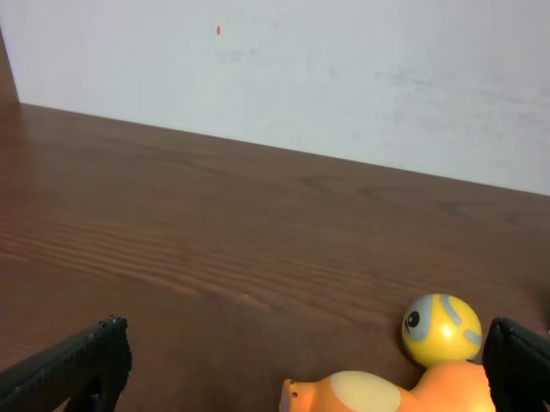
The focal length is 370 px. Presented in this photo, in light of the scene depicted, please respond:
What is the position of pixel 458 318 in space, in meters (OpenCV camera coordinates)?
(0.131, 0.081, 0.256)

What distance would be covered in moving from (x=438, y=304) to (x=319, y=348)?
0.099 meters

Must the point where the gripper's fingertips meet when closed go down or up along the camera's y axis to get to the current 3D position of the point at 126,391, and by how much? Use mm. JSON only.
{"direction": "down", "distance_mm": 91}

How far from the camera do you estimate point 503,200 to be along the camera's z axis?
1.778ft

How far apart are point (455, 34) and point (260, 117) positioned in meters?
0.307

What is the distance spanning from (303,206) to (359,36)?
257 millimetres

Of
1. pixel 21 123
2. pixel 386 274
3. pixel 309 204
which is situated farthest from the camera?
pixel 21 123

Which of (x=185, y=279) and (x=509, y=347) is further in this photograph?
(x=185, y=279)

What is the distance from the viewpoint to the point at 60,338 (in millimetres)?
287

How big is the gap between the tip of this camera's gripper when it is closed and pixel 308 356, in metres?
0.211

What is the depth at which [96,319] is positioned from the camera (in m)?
0.303

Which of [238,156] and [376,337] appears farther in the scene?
[238,156]

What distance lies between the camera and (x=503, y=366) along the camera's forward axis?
0.084 metres

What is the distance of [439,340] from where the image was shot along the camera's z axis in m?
0.254

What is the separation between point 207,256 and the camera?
14.90 inches

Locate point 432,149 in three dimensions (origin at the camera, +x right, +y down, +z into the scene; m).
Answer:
(0.250, -0.090, 0.573)

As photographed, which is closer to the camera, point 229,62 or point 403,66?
point 403,66

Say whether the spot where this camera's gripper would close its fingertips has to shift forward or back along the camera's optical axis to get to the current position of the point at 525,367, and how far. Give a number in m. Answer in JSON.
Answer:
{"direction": "back", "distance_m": 0.019}

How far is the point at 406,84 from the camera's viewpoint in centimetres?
53.3

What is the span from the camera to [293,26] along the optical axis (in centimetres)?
52.8

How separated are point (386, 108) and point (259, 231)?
292 millimetres

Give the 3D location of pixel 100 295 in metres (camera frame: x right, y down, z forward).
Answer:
(-0.147, 0.076, 0.324)

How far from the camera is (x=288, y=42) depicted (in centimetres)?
54.1

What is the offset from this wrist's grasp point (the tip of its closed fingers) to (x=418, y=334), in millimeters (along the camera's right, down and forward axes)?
(99, 60, 169)

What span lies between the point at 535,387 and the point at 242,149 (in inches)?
22.06

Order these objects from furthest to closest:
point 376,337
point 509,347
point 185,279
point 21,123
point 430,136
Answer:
point 21,123, point 430,136, point 185,279, point 376,337, point 509,347

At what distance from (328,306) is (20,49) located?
25.84 inches
